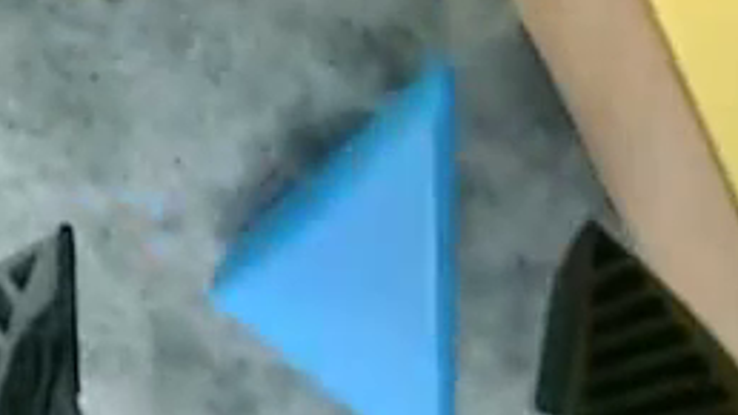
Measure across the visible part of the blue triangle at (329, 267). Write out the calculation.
Physical size: about 2.4 cm
Endpoints: (218, 267), (456, 267)
Size in pixels = 456 - 218 = 238 px
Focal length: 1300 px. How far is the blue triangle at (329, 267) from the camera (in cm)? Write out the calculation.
Distance from the camera = focal length * physical size / size in pixels = 1300 * 2.4 / 238 = 13.1 cm
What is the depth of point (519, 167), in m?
0.14
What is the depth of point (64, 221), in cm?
13.8
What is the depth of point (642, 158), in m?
0.13
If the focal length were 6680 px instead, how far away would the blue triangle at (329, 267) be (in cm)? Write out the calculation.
Distance from the camera = focal length * physical size / size in pixels = 6680 * 2.4 / 238 = 67.4 cm
